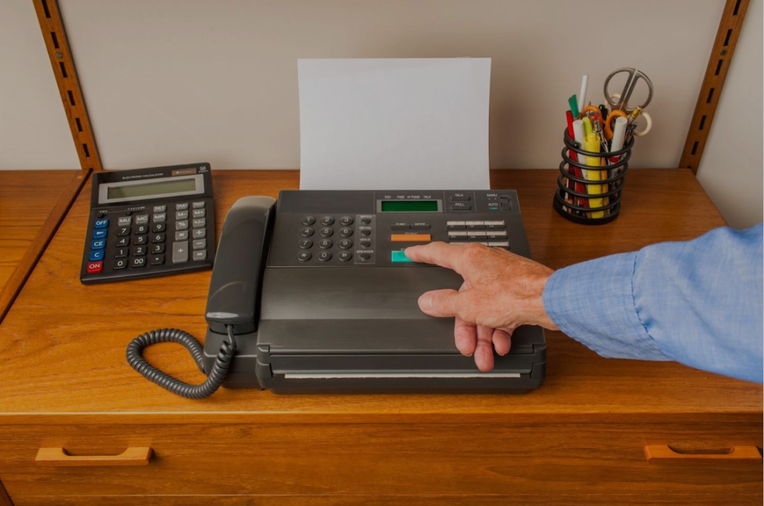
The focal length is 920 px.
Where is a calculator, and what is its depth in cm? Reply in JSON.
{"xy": [150, 224], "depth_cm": 104.1}
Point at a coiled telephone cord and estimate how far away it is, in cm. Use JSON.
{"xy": [194, 352], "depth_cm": 90.3}
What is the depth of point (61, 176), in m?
1.191
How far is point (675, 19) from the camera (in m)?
1.091
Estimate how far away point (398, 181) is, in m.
1.053
